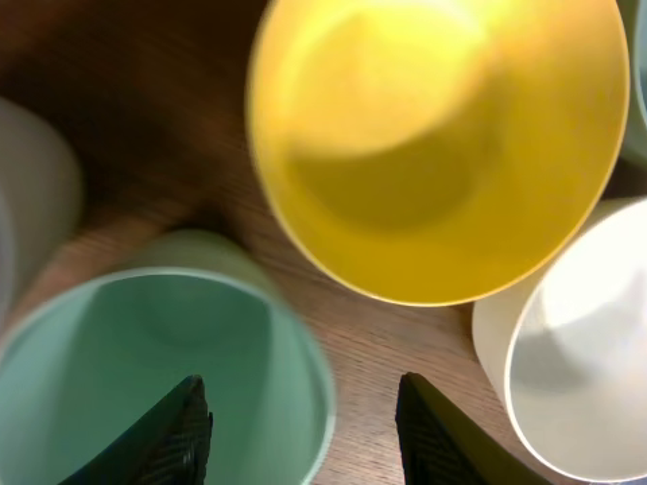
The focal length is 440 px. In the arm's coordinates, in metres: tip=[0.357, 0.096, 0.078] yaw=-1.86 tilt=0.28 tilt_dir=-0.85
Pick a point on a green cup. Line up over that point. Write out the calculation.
Green cup: pixel (188, 315)
Going straight down, the gripper lands at: (293, 361)
Gap right in the image ≈ -0.035 m
Gap up in the image ≈ -0.013 m, after correcting for the viewing angle (in raw pixels, the point is above the landing spot)
Image right, in the arm's axes = (cos(yaw), sin(yaw)) = (cos(-1.86), sin(-1.86)) = (-0.285, -0.958)
Image up, in the arm's axes = (-sin(yaw), cos(yaw)) = (0.958, -0.285)
Move = gap right × image right + gap up × image up = -0.035 × (-0.285, -0.958) + (-0.013) × (0.958, -0.285) = (-0.002, 0.037) m
New position = tip + move = (0.357, 0.096) + (-0.002, 0.037) = (0.355, 0.133) m
Distance to move = √((-0.002)² + 0.037²) = 0.037 m
Lined up before moving (within 0.02 m)? 0.037 ≥ 0.02, so no
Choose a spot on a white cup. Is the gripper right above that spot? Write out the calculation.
White cup: pixel (607, 336)
Going straight down, the gripper lands at: (293, 361)
Gap right in the image ≈ 0.164 m
Gap up in the image ≈ -0.036 m, after correcting for the viewing angle (in raw pixels, the point is above the landing spot)
Image right, in the arm's axes = (cos(yaw), sin(yaw)) = (cos(-1.86), sin(-1.86)) = (-0.285, -0.958)
Image up, in the arm's axes = (-sin(yaw), cos(yaw)) = (0.958, -0.285)
Move = gap right × image right + gap up × image up = 0.164 × (-0.285, -0.958) + (-0.036) × (0.958, -0.285) = (-0.081, -0.147) m
New position = tip + move = (0.357, 0.096) + (-0.081, -0.147) = (0.276, -0.051) m
Distance to move = √((-0.081)² + (-0.147)²) = 0.168 m
Lined up (within 0.02 m)? 0.168 ≥ 0.02, so no
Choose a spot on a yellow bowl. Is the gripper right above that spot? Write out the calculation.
Yellow bowl: pixel (438, 105)
Going straight down, the gripper lands at: (293, 361)
Gap right in the image ≈ 0.068 m
Gap up in the image ≈ 0.070 m
Image right, in the arm's axes = (cos(yaw), sin(yaw)) = (cos(-1.86), sin(-1.86)) = (-0.285, -0.958)
Image up, in the arm's axes = (-sin(yaw), cos(yaw)) = (0.958, -0.285)
Move = gap right × image right + gap up × image up = 0.068 × (-0.285, -0.958) + 0.070 × (0.958, -0.285) = (0.048, -0.085) m
New position = tip + move = (0.357, 0.096) + (0.048, -0.085) = (0.405, 0.011) m
Distance to move = √(0.048² + (-0.085)²) = 0.098 m
Lined up (within 0.02 m)? 0.098 ≥ 0.02, so no
